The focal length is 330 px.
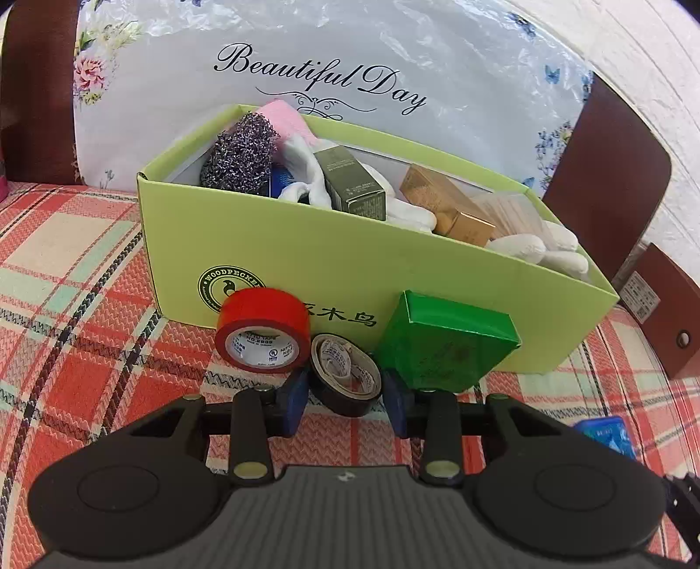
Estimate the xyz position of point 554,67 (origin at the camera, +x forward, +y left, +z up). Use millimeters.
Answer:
(187, -185, 202)

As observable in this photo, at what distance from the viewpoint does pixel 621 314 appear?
332 millimetres

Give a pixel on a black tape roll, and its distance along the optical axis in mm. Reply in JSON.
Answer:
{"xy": [346, 374], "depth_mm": 152}

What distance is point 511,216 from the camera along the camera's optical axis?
0.205 meters

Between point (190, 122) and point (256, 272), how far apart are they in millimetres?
185

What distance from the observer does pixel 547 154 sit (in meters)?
0.245

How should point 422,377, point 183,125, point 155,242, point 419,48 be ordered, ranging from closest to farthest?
point 155,242 < point 422,377 < point 419,48 < point 183,125

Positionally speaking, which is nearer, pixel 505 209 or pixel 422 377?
pixel 422 377

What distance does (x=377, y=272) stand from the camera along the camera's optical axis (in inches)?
5.50

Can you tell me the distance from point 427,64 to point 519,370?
0.240m

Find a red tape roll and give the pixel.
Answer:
(263, 335)

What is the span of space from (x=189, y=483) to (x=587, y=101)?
1.239 ft

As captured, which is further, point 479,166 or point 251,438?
point 479,166

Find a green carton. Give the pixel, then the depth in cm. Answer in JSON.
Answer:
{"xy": [442, 346], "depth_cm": 14.5}

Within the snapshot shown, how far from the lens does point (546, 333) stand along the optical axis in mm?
172

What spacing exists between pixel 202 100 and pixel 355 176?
16.1cm

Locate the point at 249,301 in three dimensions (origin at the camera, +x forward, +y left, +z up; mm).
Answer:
(138, 42, -2)

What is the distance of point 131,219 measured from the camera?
0.715 feet

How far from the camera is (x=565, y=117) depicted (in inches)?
8.61

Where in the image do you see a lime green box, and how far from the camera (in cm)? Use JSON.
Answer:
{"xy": [306, 258], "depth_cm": 13.5}

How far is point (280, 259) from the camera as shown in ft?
0.442
